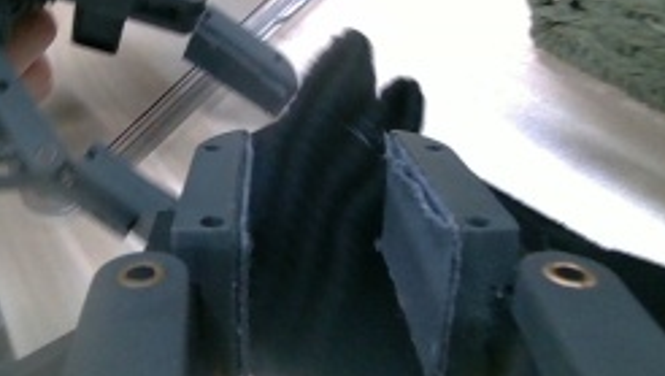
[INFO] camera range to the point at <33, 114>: 0.15 meters.
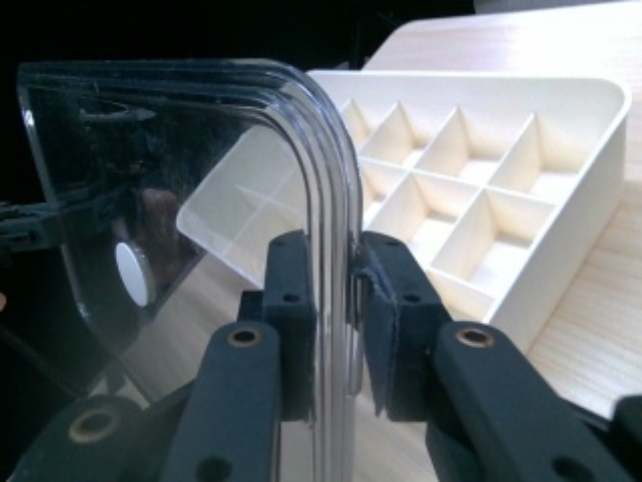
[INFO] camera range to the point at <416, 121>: 0.37 meters.
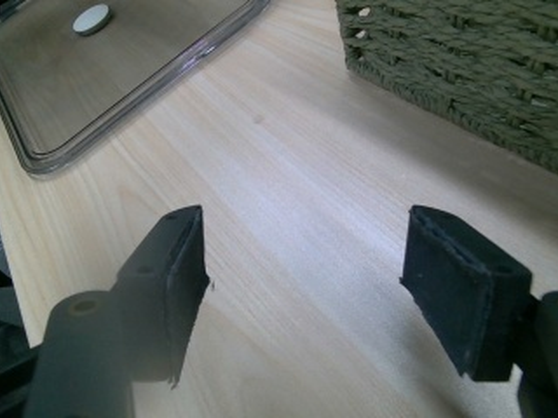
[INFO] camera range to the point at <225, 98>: 0.22 meters.
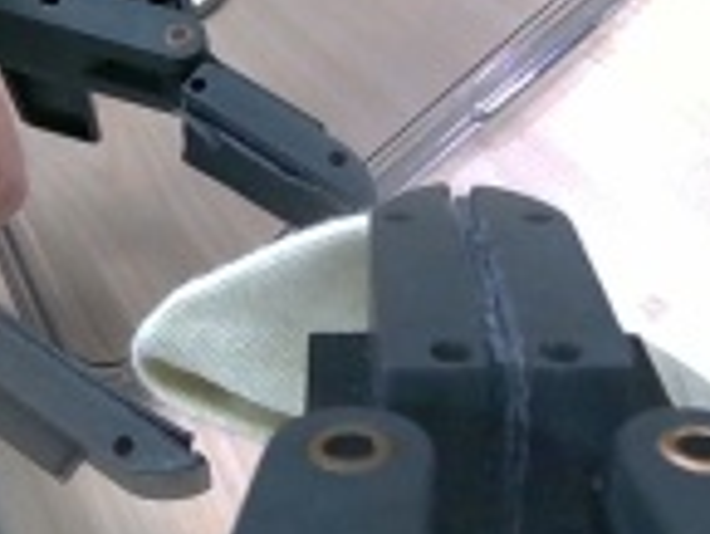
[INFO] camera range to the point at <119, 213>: 0.32 meters.
